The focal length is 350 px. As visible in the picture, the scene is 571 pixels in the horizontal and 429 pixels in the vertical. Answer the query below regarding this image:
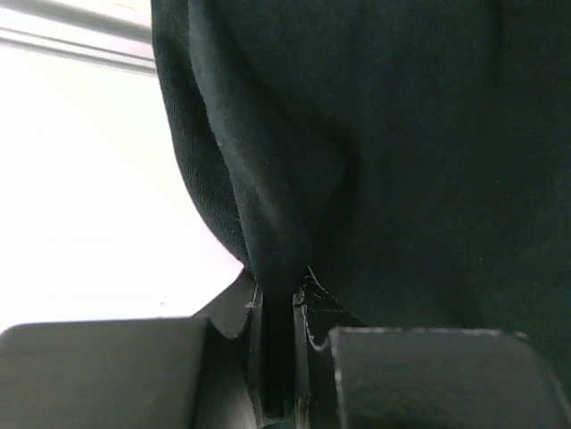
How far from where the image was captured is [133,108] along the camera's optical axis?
0.735ft

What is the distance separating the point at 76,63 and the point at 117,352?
0.225 m

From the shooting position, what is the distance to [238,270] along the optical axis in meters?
0.279

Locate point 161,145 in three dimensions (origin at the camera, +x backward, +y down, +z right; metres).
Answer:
(-0.237, -0.049, -0.085)

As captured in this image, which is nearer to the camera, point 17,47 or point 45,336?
point 45,336

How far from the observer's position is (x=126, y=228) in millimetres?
223

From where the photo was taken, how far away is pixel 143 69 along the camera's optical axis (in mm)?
224

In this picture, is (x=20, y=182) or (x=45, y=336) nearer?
(x=45, y=336)

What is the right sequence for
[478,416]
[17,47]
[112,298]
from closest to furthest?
[478,416], [17,47], [112,298]

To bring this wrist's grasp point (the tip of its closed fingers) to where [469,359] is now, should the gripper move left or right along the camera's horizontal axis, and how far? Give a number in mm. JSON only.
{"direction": "right", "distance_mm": 19}

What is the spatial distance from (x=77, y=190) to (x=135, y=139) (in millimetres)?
48

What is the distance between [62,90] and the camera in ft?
0.649

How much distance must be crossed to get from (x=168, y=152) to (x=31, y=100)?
0.262 ft

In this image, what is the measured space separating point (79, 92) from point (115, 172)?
0.050 metres

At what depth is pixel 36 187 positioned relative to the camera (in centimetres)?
19.1

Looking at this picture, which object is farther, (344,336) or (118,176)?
(118,176)

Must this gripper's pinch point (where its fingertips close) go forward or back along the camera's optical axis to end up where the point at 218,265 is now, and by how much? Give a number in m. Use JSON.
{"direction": "forward", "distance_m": 0.118}

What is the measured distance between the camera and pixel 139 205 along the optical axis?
22.8 cm

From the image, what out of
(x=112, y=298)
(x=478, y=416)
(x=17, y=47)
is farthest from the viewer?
(x=112, y=298)

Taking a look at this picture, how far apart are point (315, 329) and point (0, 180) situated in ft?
0.642

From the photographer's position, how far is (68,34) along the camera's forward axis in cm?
19.1

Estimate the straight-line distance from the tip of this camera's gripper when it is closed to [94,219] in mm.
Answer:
132

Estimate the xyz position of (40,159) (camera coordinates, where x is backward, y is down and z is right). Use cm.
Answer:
(-19.3, -3.3, -13.8)

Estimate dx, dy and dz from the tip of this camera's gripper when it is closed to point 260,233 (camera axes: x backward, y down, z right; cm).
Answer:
(4.4, -1.4, -0.6)

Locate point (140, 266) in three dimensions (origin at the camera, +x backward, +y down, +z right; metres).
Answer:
(-0.230, 0.032, -0.097)

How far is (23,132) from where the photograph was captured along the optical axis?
0.187 meters

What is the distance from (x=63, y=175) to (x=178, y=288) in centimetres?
10.3
